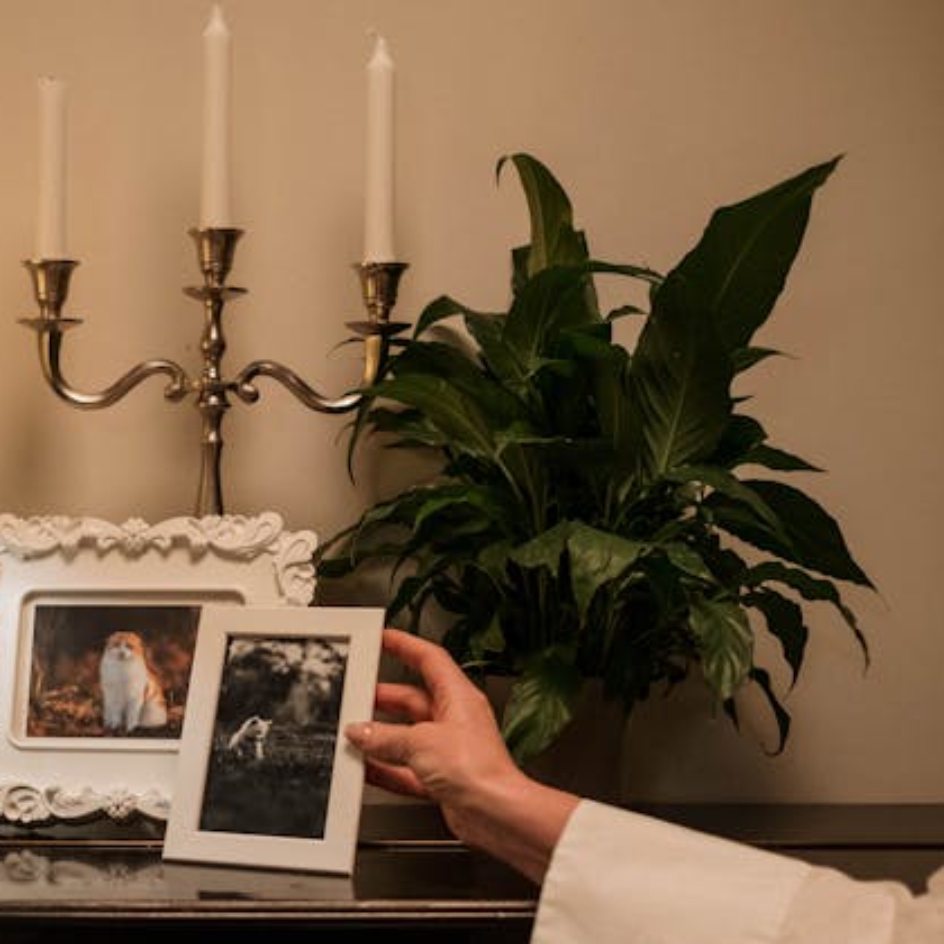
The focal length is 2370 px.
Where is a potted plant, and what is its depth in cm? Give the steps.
Location: (601, 475)
Opposite edges: (542, 749), (713, 214)
Span in the image = √((713 − 542)² + (749 − 214)²) = 562 px
Real span ≈ 37.4 cm
Depth = focal length × real span / span in the image = 2370 × 37.4 / 562 = 157.7 cm
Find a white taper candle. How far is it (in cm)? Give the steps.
Location: (380, 156)
Opposite edges: (378, 259), (380, 37)
Span in the image = √((380 − 378)² + (259 − 37)²) = 222 px
Real span ≈ 15.6 cm
Depth = focal length × real span / span in the image = 2370 × 15.6 / 222 = 166.5 cm
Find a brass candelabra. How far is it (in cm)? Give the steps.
Location: (212, 349)
Opposite edges: (41, 349), (387, 349)
Span in the image = 387 − 41 = 346 px
Real span ≈ 24.5 cm
Depth = focal length × real span / span in the image = 2370 × 24.5 / 346 = 167.8 cm
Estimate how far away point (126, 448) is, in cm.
178.6
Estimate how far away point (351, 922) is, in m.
1.433
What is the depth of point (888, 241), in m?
1.803
